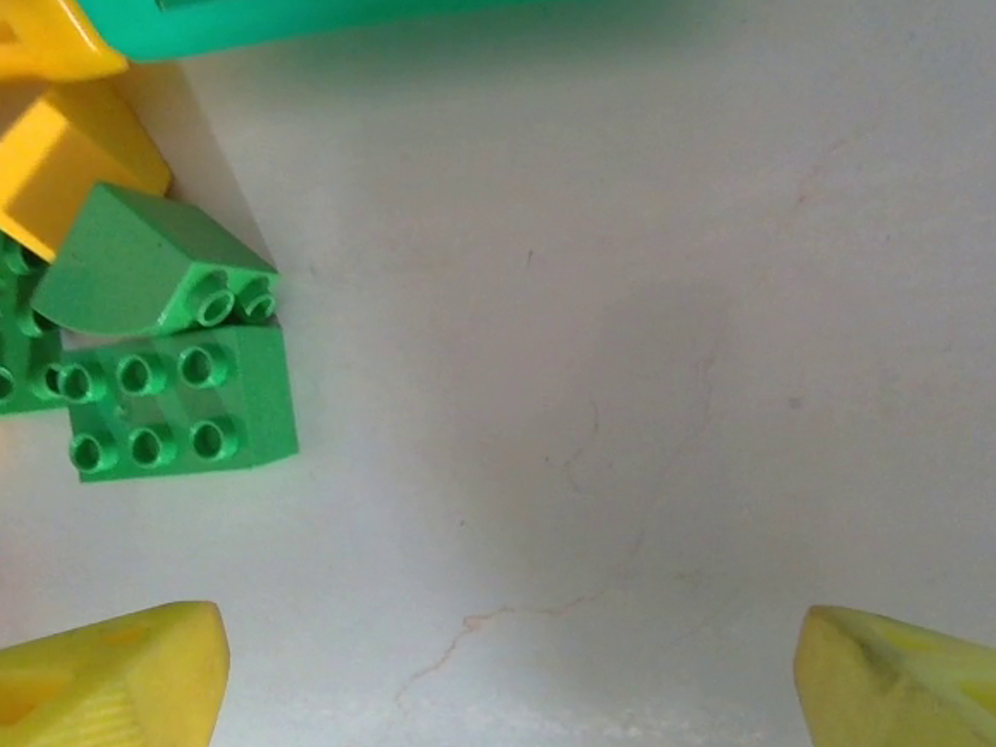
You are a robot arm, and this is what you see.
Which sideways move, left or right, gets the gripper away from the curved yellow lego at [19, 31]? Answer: right
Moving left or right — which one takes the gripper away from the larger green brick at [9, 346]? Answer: right
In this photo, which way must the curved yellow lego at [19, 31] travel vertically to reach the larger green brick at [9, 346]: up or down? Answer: down
